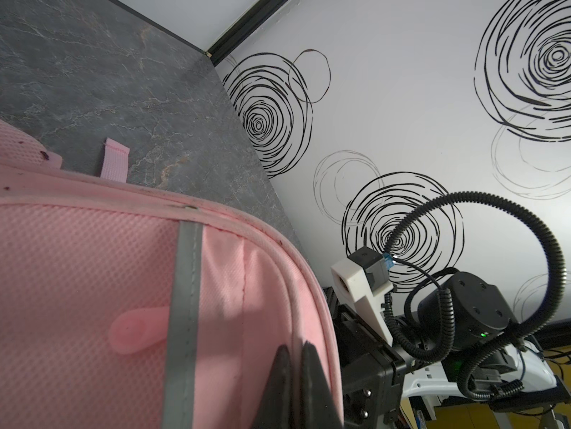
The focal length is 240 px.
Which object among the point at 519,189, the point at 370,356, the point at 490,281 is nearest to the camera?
the point at 370,356

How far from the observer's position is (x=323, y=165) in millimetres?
682

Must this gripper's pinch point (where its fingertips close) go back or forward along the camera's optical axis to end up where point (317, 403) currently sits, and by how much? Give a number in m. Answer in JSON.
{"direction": "back", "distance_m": 0.030}

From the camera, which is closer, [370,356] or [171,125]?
[370,356]

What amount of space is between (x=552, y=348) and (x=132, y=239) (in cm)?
91.4

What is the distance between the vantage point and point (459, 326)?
217 mm

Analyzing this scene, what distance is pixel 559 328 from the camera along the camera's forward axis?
55.7 centimetres

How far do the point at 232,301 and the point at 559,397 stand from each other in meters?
0.496

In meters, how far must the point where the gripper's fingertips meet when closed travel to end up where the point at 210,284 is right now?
0.044

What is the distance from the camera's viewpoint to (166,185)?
14.21 inches

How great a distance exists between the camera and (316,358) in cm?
8.2

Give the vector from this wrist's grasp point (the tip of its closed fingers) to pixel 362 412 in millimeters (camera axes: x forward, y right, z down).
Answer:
(111, 64, 110)

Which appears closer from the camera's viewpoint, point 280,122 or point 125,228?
point 125,228

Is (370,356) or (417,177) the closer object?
(370,356)

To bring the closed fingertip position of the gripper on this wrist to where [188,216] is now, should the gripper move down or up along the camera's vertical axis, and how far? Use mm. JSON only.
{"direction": "up", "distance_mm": 51}

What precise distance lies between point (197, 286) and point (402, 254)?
0.674 m

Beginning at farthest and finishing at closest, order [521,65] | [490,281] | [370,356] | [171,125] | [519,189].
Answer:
[490,281]
[519,189]
[521,65]
[171,125]
[370,356]

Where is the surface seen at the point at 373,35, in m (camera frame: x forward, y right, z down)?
(0.580, 0.217, -0.408)

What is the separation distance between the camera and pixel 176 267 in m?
0.103

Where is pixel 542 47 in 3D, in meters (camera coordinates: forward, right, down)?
(0.481, 0.542, -0.329)

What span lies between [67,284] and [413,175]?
0.675 m

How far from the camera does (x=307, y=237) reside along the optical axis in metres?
0.742

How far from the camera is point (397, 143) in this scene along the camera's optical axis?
1.994ft

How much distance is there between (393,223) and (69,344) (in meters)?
0.678

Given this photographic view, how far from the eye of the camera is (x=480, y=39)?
0.513 meters

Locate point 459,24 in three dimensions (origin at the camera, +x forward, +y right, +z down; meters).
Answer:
(0.521, 0.391, -0.397)

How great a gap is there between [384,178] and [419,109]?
17.5cm
